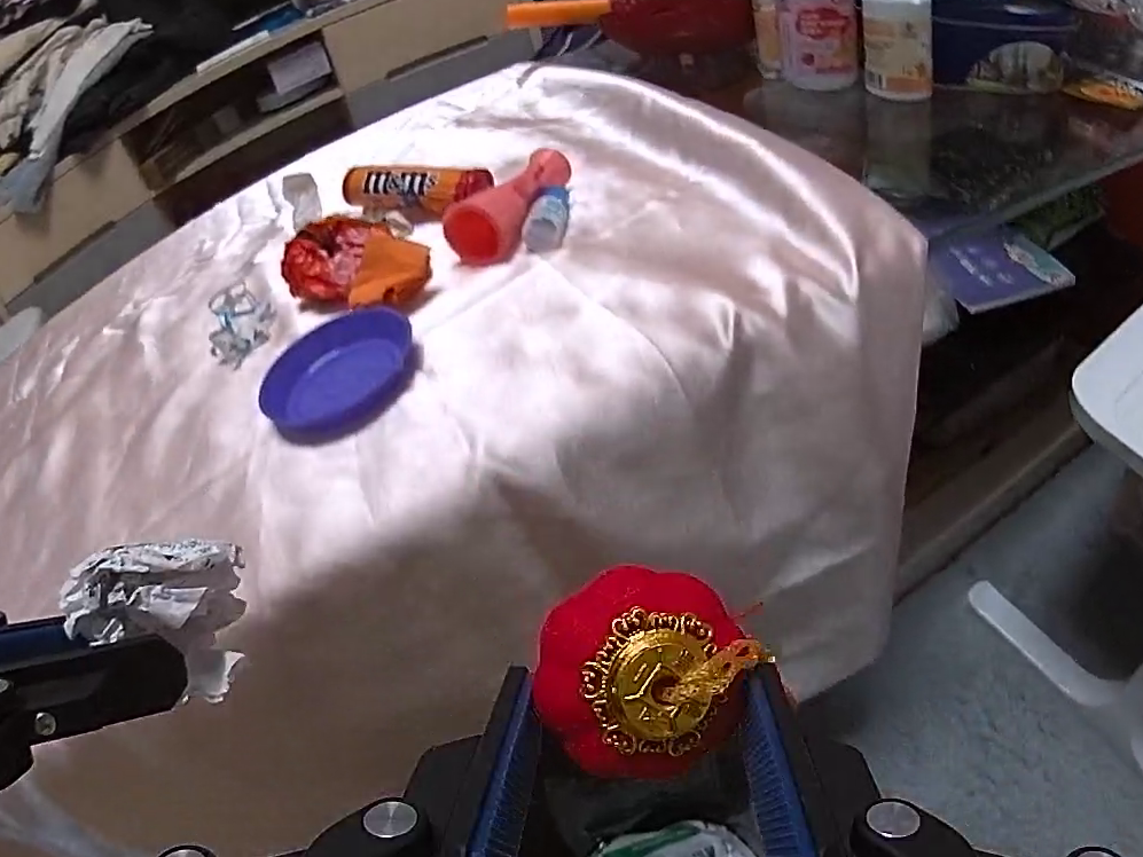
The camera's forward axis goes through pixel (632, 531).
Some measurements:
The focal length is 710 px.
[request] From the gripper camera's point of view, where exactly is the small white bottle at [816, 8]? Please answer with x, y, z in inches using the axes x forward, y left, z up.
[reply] [15.5, -5.1, 14.2]
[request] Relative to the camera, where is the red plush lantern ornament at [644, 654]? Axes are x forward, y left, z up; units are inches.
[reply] [4.2, -0.1, -0.8]
